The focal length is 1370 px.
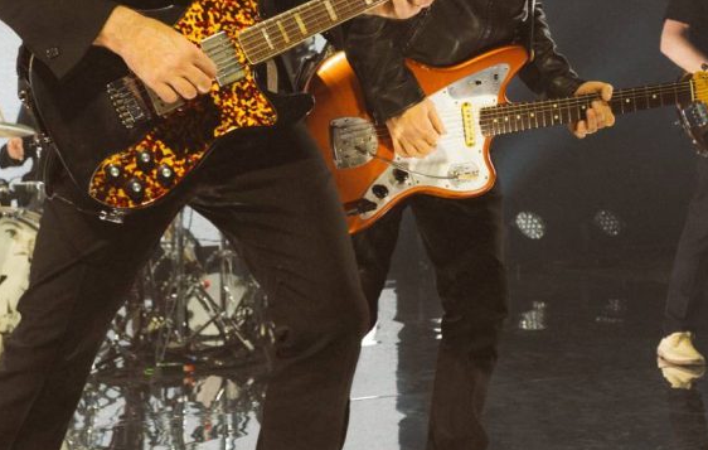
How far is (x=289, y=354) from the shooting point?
8.20 ft

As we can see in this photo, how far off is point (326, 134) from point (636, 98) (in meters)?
1.33

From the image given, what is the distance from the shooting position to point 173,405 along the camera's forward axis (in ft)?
16.6

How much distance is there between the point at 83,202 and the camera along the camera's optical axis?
230 cm

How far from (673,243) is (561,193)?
3.78 ft

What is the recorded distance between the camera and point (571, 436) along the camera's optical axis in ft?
14.6

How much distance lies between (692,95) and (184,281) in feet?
8.29

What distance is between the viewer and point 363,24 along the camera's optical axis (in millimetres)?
2930

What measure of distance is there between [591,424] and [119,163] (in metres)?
2.76

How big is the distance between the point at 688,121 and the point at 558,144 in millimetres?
4768

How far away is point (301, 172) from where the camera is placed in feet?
8.06

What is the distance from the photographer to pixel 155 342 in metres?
5.96

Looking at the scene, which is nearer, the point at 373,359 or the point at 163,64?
the point at 163,64

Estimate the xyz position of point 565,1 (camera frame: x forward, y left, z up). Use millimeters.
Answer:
(10114, -1569, 1659)

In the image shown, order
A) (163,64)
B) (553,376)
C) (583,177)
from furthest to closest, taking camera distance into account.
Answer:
(583,177), (553,376), (163,64)

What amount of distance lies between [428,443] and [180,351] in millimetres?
2901

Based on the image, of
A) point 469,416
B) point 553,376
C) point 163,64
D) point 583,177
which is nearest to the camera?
point 163,64

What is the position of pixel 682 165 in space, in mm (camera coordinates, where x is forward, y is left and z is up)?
(10720, -2550, 467)

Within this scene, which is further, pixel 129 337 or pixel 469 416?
pixel 129 337

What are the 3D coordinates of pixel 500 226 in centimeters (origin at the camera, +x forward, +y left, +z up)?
(323, -34, 0)

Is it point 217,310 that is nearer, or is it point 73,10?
point 73,10

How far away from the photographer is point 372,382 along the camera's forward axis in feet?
18.1

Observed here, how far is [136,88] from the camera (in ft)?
7.47
